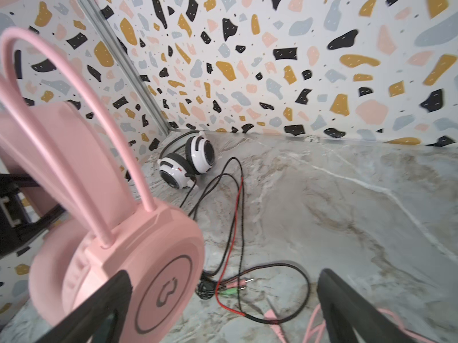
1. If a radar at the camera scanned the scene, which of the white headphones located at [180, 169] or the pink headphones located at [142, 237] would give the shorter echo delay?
the pink headphones
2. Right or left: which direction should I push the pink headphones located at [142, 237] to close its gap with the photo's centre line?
right
